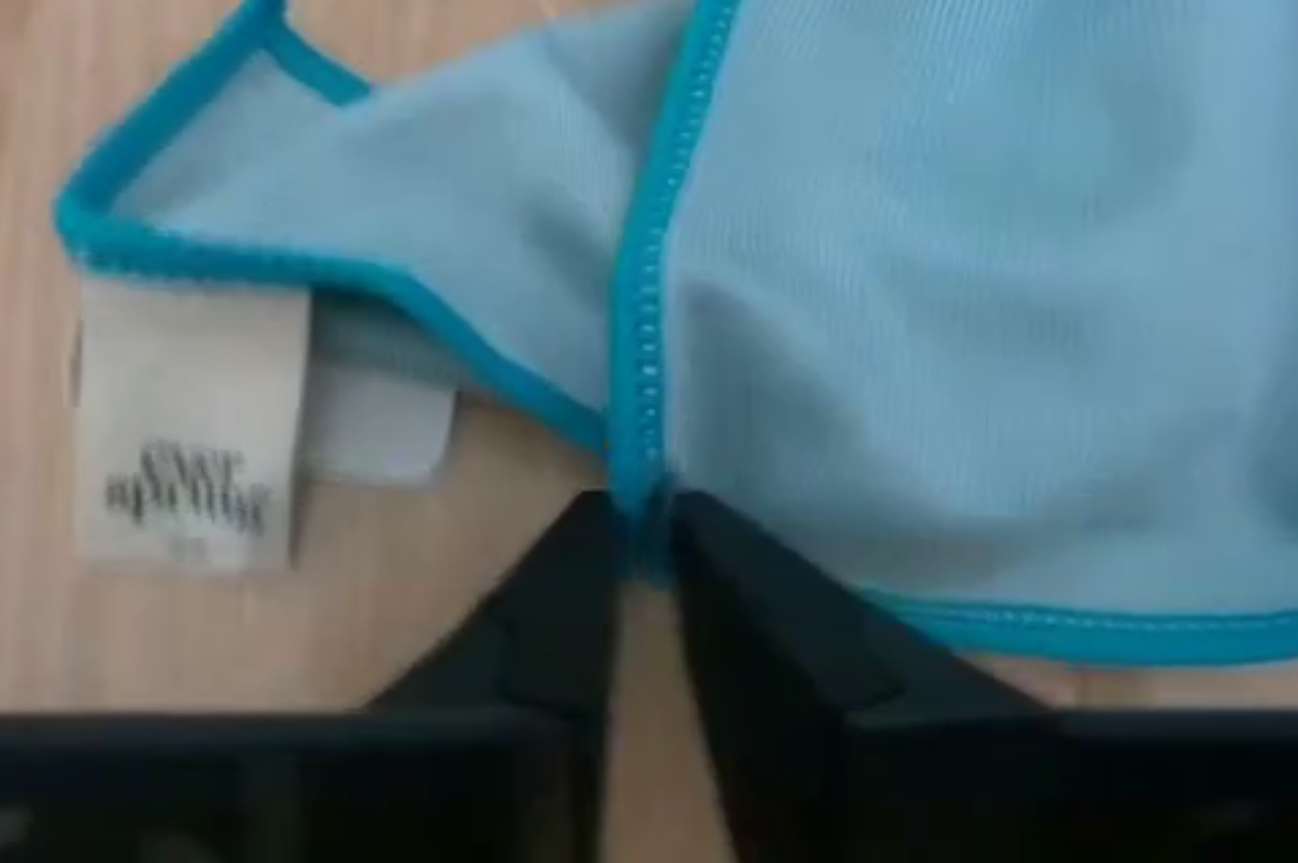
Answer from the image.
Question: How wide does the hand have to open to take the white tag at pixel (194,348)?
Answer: 1.0 inches

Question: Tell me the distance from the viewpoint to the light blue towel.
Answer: 4.7 inches

